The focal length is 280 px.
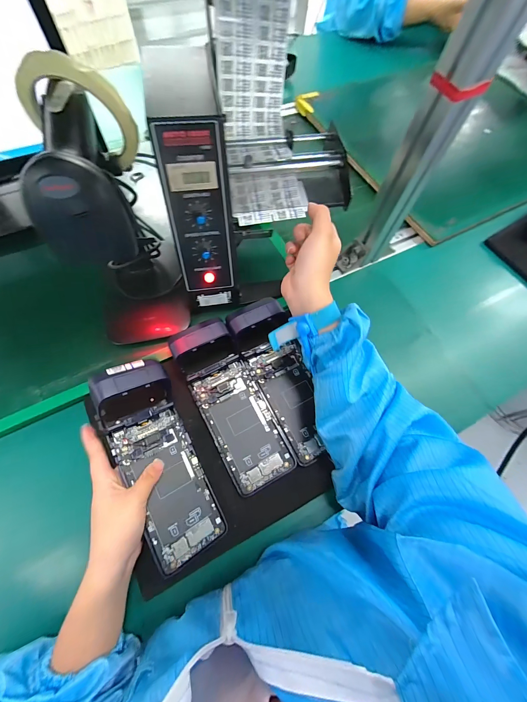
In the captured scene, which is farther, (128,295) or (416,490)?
(128,295)

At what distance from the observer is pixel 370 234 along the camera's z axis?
1.512 ft

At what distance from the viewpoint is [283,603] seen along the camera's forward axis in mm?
225

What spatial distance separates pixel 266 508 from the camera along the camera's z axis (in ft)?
1.173

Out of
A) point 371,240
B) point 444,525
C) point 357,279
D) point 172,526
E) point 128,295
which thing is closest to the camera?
point 444,525

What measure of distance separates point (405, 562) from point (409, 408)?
143mm

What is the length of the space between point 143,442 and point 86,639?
0.548 feet

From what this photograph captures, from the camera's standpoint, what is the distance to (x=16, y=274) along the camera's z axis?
0.444 m

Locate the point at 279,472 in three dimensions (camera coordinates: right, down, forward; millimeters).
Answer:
(19, 151, 351)

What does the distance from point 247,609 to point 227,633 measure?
0.119 ft

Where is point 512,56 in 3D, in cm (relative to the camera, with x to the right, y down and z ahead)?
(73.4, -86.9, 83.8)

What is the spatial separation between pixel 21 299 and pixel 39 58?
12.88 inches

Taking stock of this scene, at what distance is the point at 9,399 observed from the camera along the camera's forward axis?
1.227 feet

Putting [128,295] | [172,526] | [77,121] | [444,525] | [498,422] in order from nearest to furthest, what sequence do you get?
[444,525] < [77,121] < [172,526] < [128,295] < [498,422]

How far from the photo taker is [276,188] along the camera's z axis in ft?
1.136

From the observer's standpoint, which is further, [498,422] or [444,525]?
[498,422]

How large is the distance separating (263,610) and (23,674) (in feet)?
0.710

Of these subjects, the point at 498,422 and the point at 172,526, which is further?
the point at 498,422

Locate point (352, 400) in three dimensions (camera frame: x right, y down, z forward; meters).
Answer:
(0.090, 0.051, 0.289)

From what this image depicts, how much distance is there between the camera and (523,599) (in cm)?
14.4

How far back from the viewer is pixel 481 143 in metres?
0.928

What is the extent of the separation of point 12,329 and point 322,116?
118.3 cm

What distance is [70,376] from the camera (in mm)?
389
